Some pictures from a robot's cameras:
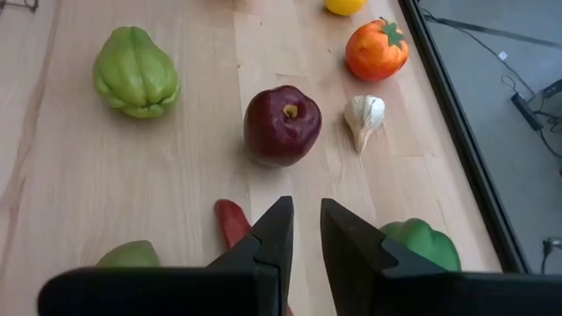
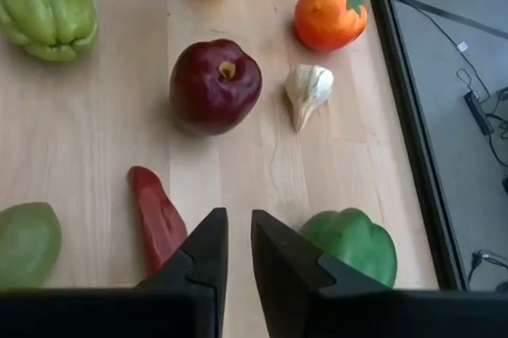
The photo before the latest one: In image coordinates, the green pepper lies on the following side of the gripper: right.
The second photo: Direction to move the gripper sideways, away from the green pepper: left.
